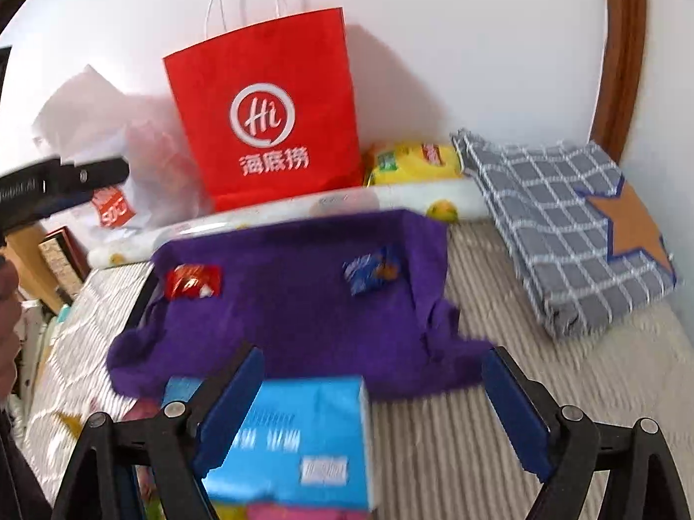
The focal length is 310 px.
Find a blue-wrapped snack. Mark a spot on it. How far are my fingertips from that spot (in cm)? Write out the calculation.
Where the fingertips would meet: pixel (375, 350), depth: about 12.9 cm
Blue-wrapped snack: pixel (371, 271), depth: about 30.5 cm
Ahead = object depth - fingertip depth = 30.5 - 12.9 = 17.6 cm
Right of the fingertips: about -0.2 cm
Down from the fingertips: about -3.1 cm
Straight-line distance = sqrt(ahead^2 + right^2 + down^2) = sqrt(17.6^2 + (-0.2)^2 + (-3.1)^2) = 17.9 cm
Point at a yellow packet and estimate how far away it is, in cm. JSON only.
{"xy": [411, 163], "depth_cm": 41.2}
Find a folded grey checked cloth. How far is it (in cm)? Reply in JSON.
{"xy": [564, 227], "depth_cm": 31.2}
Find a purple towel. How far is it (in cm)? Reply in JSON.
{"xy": [292, 321], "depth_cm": 28.5}
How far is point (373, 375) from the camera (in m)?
0.21
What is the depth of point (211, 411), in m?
0.07
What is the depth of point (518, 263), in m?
0.29
